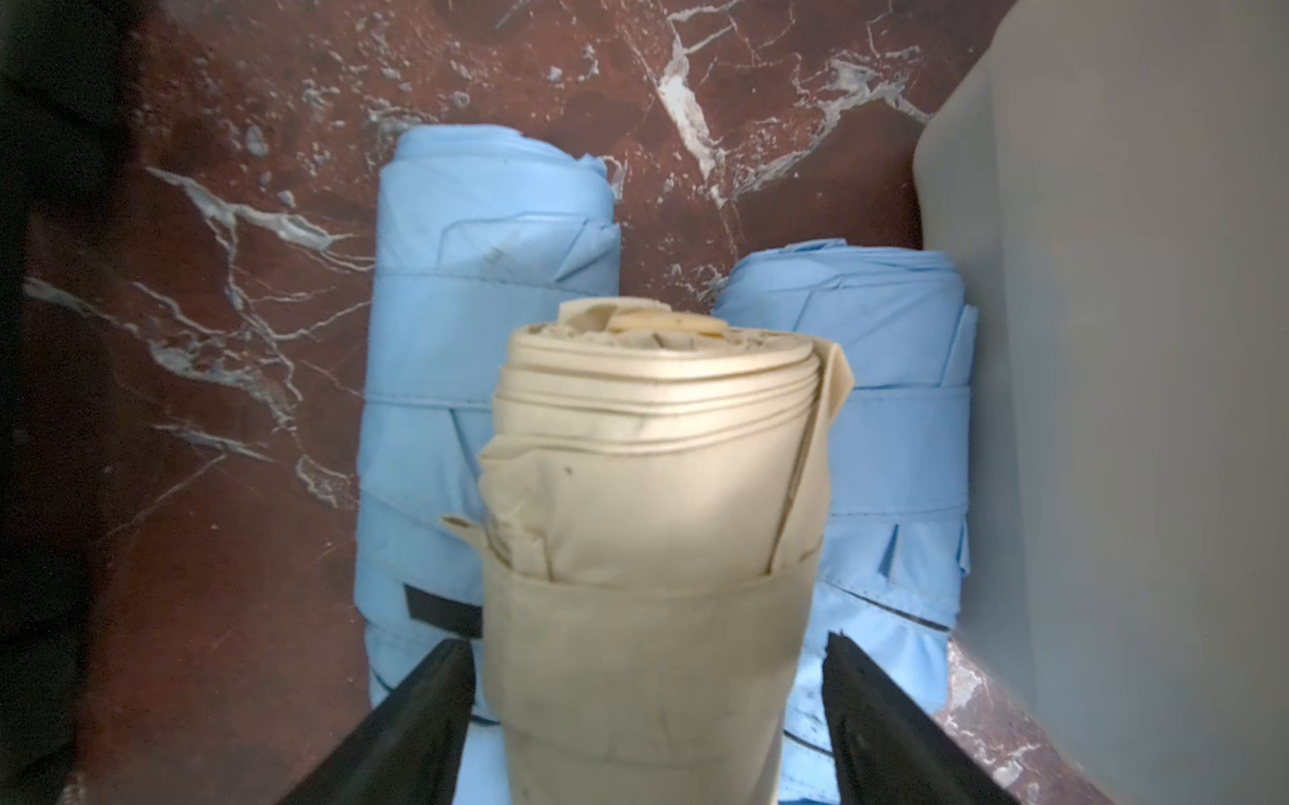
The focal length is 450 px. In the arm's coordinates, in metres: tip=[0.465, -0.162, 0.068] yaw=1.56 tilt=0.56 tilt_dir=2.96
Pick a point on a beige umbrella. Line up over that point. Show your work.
Beige umbrella: pixel (655, 457)
Where the gripper would land: (643, 655)
Gap right in the image ≈ -0.001 m
Gap up in the image ≈ 0.040 m
Image right, in the arm's axes = (cos(yaw), sin(yaw)) = (cos(1.56), sin(1.56)) = (0.011, 1.000)
Image up, in the arm's axes = (-sin(yaw), cos(yaw)) = (-1.000, 0.011)
Move = gap right · image right + gap up · image up = -0.001 · (0.011, 1.000) + 0.040 · (-1.000, 0.011) = (-0.040, -0.001) m
Target = tip + move = (0.465, -0.162) + (-0.040, -0.001) = (0.425, -0.163) m
Distance to move = √((-0.040)² + (-0.001)²) = 0.040 m
Lined up to begin with (within 0.02 m)? 0.040 ≥ 0.02, so no
